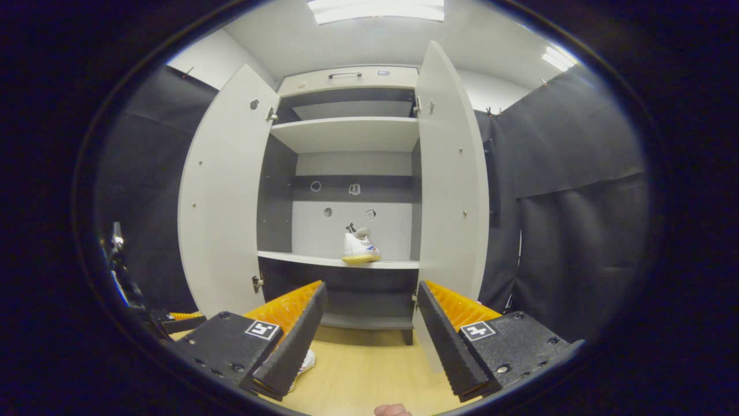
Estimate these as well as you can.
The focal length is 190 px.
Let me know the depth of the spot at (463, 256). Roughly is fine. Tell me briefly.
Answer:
The distance from the camera to the spot at (463, 256) is 21 cm.
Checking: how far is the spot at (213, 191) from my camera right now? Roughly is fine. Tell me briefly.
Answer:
From the viewpoint of this photo, the spot at (213, 191) is 29 cm away.
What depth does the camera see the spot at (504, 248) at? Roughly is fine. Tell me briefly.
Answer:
The spot at (504, 248) lies at roughly 88 cm from the camera.
